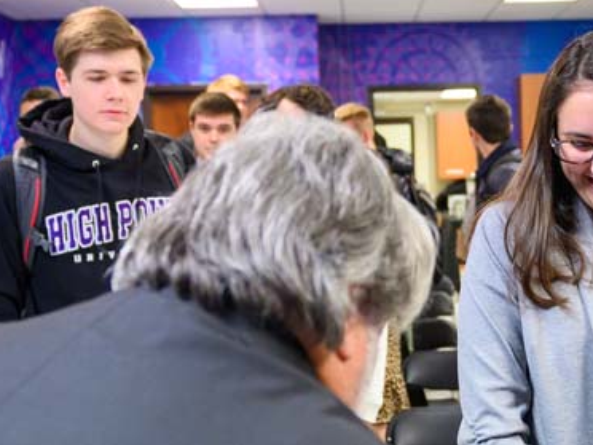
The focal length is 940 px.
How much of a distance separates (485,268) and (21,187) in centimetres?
145

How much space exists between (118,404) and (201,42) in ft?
30.2

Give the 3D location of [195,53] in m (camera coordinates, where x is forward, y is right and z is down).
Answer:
(9.70, -0.98, -1.70)

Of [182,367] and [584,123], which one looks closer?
[182,367]

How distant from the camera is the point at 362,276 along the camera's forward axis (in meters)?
0.88

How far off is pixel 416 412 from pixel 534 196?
149 cm

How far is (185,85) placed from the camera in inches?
381

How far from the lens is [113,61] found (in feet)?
8.52

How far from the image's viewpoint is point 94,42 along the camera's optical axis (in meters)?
2.57

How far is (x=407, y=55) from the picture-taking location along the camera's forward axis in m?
10.5

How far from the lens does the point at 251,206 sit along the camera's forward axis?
34.1 inches

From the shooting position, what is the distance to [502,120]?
14.8 feet

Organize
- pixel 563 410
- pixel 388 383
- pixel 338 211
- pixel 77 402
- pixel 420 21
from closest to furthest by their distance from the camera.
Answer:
pixel 77 402 < pixel 338 211 < pixel 563 410 < pixel 388 383 < pixel 420 21

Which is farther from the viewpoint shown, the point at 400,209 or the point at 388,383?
the point at 388,383

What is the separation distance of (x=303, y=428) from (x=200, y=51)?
30.3ft

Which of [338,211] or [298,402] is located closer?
[298,402]

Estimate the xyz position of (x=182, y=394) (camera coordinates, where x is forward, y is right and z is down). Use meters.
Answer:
(0.72, -0.08, 0.13)

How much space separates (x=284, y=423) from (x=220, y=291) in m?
0.16

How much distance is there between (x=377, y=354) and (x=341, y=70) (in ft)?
31.9

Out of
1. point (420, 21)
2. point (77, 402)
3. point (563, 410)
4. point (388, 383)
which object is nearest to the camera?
point (77, 402)

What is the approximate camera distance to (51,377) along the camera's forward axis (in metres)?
0.76

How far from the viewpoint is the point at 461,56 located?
411 inches

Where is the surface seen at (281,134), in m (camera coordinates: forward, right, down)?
(0.93, -0.01, -0.09)
